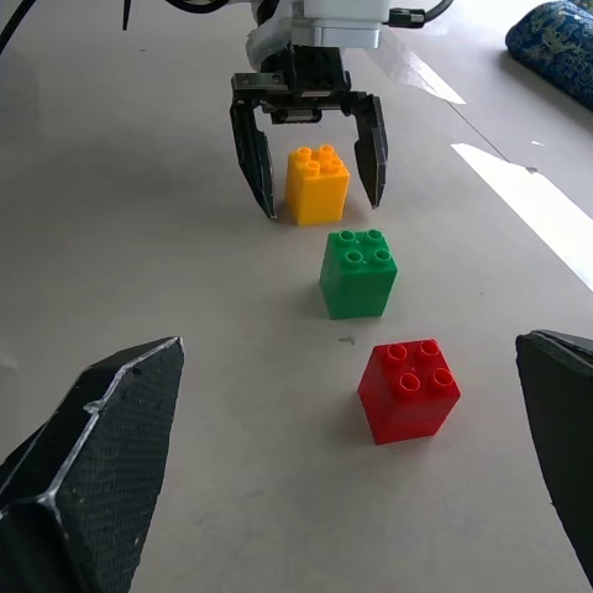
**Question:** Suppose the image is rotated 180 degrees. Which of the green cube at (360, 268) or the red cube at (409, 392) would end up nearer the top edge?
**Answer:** The red cube

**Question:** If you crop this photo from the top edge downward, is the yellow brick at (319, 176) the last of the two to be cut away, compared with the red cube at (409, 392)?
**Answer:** No

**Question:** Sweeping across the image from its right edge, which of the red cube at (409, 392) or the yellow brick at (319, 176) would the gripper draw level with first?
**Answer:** The red cube

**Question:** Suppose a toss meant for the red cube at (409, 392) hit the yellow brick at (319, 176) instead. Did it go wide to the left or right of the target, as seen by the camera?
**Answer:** Left

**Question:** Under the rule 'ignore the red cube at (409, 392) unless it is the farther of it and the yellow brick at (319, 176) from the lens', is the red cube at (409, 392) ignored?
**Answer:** Yes

